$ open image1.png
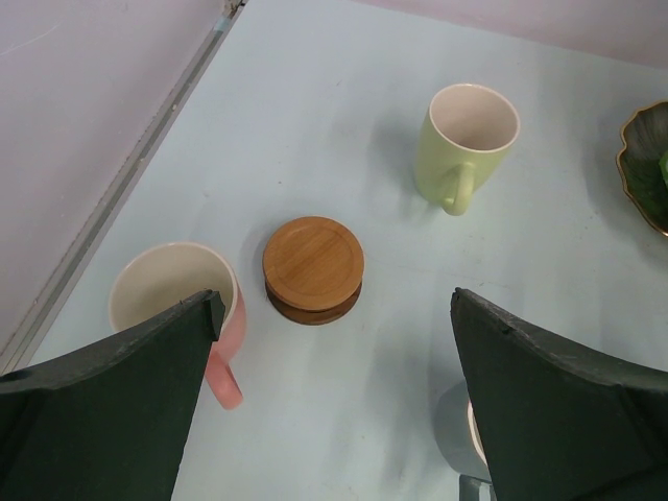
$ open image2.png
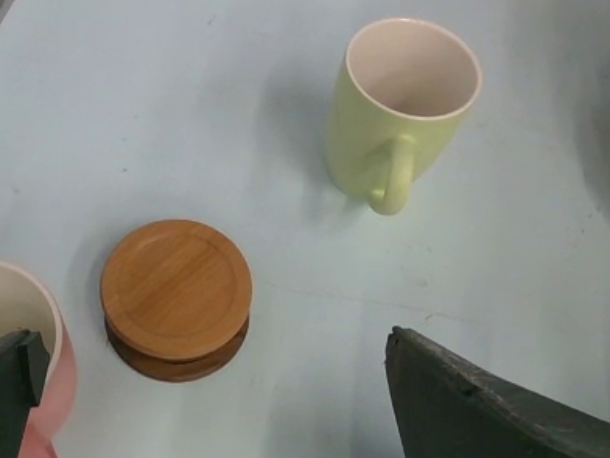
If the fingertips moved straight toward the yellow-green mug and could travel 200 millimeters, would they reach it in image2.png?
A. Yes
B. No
B
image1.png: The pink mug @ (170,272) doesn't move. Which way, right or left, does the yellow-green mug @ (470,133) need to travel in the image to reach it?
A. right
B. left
B
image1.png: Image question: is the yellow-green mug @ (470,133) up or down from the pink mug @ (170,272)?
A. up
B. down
A
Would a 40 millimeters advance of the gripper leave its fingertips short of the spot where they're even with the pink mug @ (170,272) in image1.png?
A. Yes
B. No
A
